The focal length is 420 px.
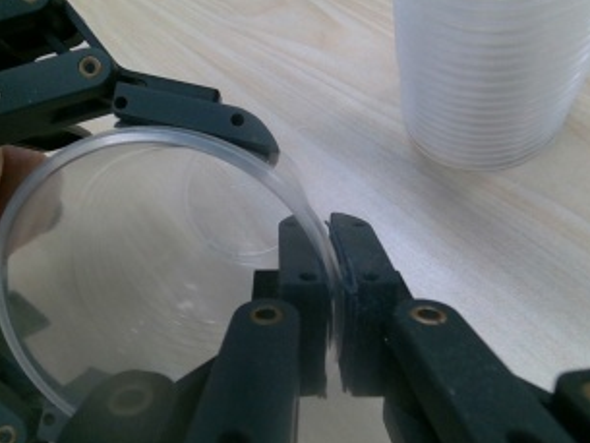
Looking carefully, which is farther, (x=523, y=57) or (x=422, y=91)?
(x=422, y=91)

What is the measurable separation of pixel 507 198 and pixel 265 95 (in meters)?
0.140

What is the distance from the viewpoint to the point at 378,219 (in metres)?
0.193

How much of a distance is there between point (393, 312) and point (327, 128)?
0.537ft

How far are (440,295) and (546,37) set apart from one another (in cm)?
9.7

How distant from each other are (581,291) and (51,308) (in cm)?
18.1

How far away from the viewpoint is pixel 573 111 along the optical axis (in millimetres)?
189

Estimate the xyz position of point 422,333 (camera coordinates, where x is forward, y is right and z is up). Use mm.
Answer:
(66, 20, -18)

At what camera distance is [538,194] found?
178 mm

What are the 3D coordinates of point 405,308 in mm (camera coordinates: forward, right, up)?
(73, 19, -15)

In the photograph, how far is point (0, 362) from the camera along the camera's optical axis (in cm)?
9.0

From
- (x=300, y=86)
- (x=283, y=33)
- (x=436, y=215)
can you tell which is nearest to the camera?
(x=436, y=215)

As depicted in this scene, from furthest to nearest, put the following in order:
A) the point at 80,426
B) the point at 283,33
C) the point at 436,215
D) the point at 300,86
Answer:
the point at 283,33, the point at 300,86, the point at 436,215, the point at 80,426

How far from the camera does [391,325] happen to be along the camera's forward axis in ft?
0.236

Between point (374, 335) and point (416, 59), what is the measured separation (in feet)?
0.382

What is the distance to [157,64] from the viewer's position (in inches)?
11.26

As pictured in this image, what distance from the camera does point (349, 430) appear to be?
0.526ft

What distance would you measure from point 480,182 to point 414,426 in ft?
0.474

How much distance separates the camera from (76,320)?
0.127 meters

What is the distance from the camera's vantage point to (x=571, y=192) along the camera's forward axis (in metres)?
0.175

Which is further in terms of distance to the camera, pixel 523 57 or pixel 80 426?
pixel 523 57

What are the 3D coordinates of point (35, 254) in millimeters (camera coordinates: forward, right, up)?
(109, -69, -9)

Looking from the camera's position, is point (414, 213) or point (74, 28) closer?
point (74, 28)
